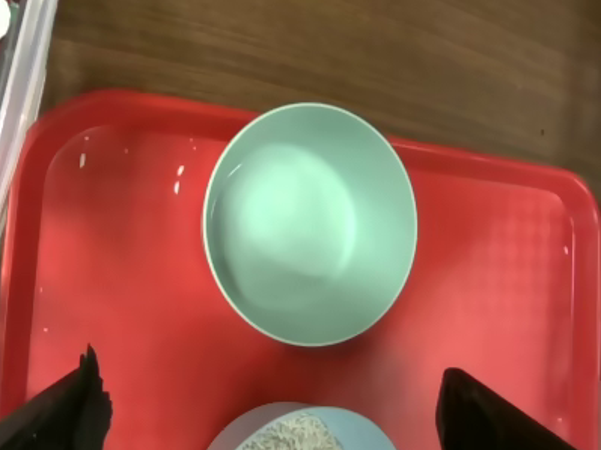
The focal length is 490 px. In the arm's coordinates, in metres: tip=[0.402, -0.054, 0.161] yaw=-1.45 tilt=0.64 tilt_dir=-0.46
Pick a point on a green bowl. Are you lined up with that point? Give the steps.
Green bowl: pixel (311, 205)
Spot straight below the gripper: (144, 305)
Offset right in the image ~ 0.096 m
Offset up in the image ~ 0.058 m
Image right, in the arm's axes = (cos(yaw), sin(yaw)) = (cos(-1.45), sin(-1.45)) = (0.121, -0.993)
Image up, in the arm's axes = (-sin(yaw), cos(yaw)) = (0.993, 0.121)
Move = offset right * image right + offset up * image up = 0.096 * (0.121, -0.993) + 0.058 * (0.993, 0.121) = (0.069, -0.088) m
New position = tip + move = (0.402, -0.054) + (0.069, -0.088) = (0.471, -0.142) m
Length of the move = sqrt(0.069**2 + (-0.088)**2) = 0.112 m
Lined up (within 0.02 m)? 0.112 >= 0.02, so no
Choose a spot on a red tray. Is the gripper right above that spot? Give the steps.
Red tray: pixel (110, 288)
Spot straight below the gripper: (144, 305)
Offset right in the image ~ -0.017 m
Offset up in the image ~ 0.010 m
Image right, in the arm's axes = (cos(yaw), sin(yaw)) = (cos(-1.45), sin(-1.45)) = (0.121, -0.993)
Image up, in the arm's axes = (-sin(yaw), cos(yaw)) = (0.993, 0.121)
Move = offset right * image right + offset up * image up = -0.017 * (0.121, -0.993) + 0.010 * (0.993, 0.121) = (0.008, 0.018) m
New position = tip + move = (0.402, -0.054) + (0.008, 0.018) = (0.410, -0.036) m
Length of the move = sqrt(0.008**2 + 0.018**2) = 0.01970 m
Lined up (within 0.02 m)? 0.01970 < 0.02, so yes
